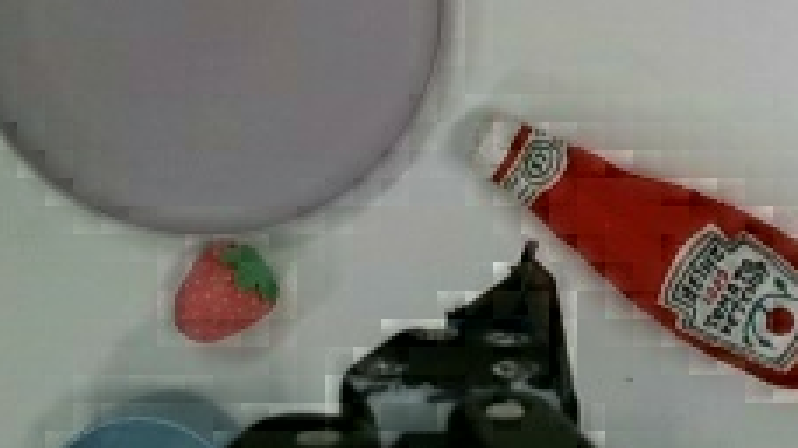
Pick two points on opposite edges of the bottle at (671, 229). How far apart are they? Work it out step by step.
Real size ≈ 6.2 cm
Opposite edges: (636, 301), (692, 189)
Size in the image = √((692 - 636)² + (301 - 189)²) = 125 px
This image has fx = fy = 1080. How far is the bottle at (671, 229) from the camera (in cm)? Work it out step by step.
Depth = focal length × real size / size in the image = 1080 × 6.2 / 125 = 53.6 cm
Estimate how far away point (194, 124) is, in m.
0.527
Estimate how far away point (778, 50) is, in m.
0.564
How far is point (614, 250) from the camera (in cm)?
52.7
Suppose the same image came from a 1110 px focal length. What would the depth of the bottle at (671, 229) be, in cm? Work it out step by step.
Depth = focal length × real size / size in the image = 1110 × 6.2 / 125 = 55.1 cm
